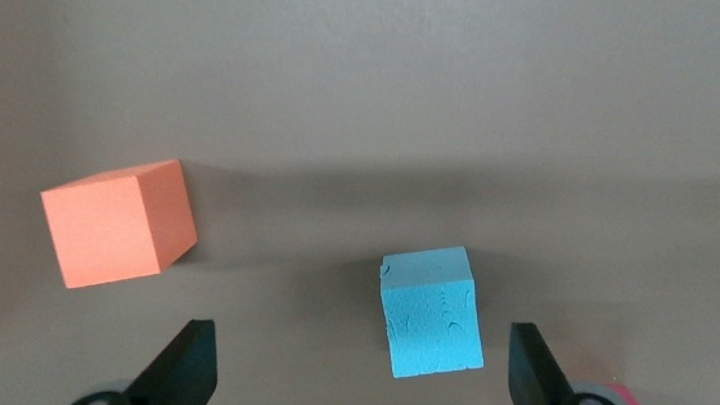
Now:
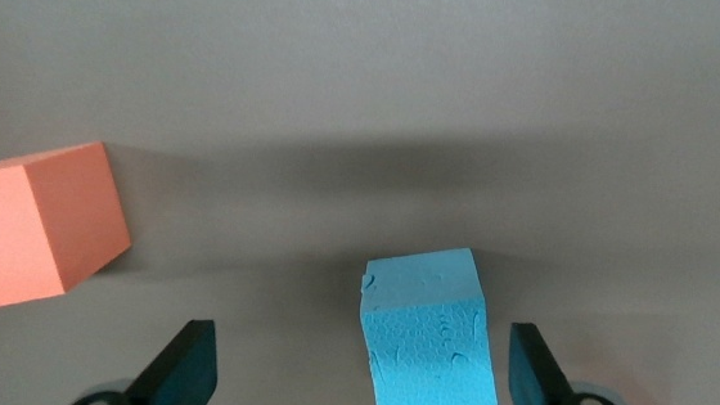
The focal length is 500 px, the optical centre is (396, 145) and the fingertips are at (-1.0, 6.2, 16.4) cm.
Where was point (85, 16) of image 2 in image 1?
[167, 63]
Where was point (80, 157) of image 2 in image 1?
[165, 170]
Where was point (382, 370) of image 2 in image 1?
[396, 335]
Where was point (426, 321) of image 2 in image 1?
[430, 297]
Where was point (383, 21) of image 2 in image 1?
[399, 70]
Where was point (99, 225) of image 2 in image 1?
[178, 224]
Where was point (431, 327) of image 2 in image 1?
[433, 301]
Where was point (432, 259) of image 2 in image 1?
[434, 254]
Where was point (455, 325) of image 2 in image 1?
[452, 301]
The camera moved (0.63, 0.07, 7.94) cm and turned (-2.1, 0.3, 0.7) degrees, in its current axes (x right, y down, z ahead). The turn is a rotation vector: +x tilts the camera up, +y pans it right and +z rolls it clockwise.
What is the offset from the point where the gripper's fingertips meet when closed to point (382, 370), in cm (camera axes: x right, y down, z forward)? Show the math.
Match in image 1: (396, 335)
Lens distortion: small
With the camera's turn undone = (396, 335) rotated by (2.1, -0.3, -0.7) degrees = (396, 314)
Disparity in y = 314 − 370 = -56 px
Pixels from centre = 314 − 145 = 169 px
Depth = (focal length × move down − pixels from centre × move ahead) / disparity = (500 × 0.07 − 169 × 7.94) / (-56) = (35 − 1341.86) / (-56) = -1306.86 / (-56) = 23.3 cm
Right of the camera = (x − centre x) × depth / focal length = (382 − 396) × 23.3 / 500 = -0.7 cm
Down from the camera = (y − centre y) × depth / focal length = (370 − 145) × 23.3 / 500 = 10.5 cm
From the fingertips = (right, down, depth) − fingertips = (-0.7, 10.5, 23.3) − (-1.0, 6.2, 16.4) = (0.3, 4.3, 6.9) cm
Between the fingers? no
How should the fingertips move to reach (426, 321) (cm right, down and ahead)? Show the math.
Match in image 1: (430, 297)
Lens distortion: small
With the camera's turn undone = (430, 297) rotated by (2.1, -0.3, -0.7) degrees = (429, 277)
Disparity in y = 277 − 321 = -44 px
Pixels from centre = 277 − 145 = 132 px
Depth = (focal length × move down − pixels from centre × move ahead) / disparity = (500 × 0.07 − 132 × 7.94) / (-44) = (35 − 1048.08) / (-44) = -1013.08 / (-44) = 23.0 cm
Right of the camera = (x − centre x) × depth / focal length = (426 − 396) × 23.0 / 500 = 1.4 cm
Down from the camera = (y − centre y) × depth / focal length = (321 − 145) × 23.0 / 500 = 8.1 cm
From the fingertips = (right, down, depth) − fingertips = (1.4, 8.1, 23.0) − (-1.0, 6.2, 16.4) = (2.4, 1.9, 6.6) cm
Between the fingers? no
